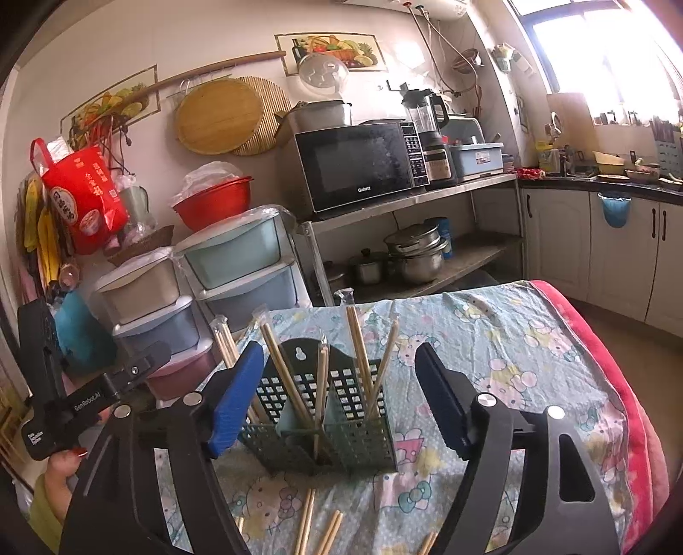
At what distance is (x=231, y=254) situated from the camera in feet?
2.375

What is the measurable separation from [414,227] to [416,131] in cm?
41.3

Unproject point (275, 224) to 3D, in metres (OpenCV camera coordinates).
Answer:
(-0.197, -0.176, 0.786)

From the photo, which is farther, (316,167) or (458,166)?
(458,166)

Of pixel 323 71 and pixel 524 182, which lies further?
pixel 524 182

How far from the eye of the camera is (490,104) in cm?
119.7

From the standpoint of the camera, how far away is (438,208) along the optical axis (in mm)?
1389

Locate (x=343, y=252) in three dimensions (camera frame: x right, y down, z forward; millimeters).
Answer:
(21, -131, 1209)

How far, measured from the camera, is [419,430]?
28.6cm

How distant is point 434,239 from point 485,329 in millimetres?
579

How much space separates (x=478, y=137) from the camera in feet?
3.786

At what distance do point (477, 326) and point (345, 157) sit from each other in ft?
2.059

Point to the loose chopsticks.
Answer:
[331, 530]

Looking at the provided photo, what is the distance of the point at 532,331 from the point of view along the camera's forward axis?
37.3cm

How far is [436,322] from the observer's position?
0.503 metres

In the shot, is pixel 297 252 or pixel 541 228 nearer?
pixel 297 252

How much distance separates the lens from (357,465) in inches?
9.75

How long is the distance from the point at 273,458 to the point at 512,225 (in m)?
1.547
